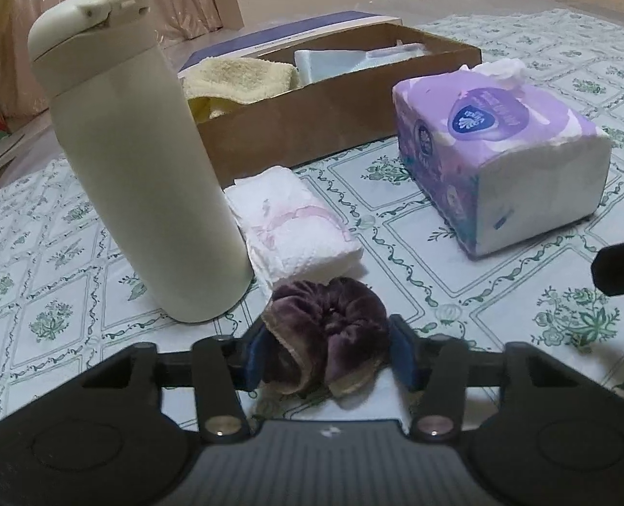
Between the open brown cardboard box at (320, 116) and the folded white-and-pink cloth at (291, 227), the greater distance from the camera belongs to the open brown cardboard box.
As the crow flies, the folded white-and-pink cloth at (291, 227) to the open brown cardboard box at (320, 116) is 11.8cm.
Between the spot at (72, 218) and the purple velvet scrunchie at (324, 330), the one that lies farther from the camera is the spot at (72, 218).
